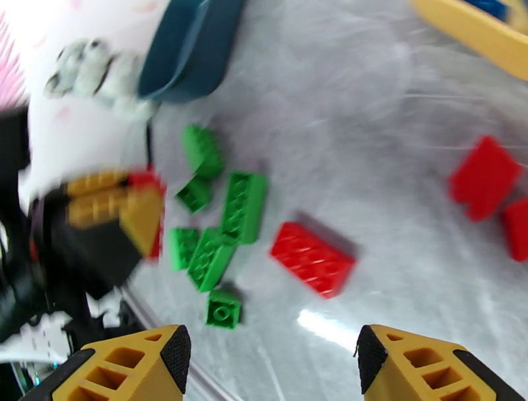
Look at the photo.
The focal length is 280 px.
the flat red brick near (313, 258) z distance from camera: 194 millimetres
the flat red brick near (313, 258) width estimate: 33 millimetres
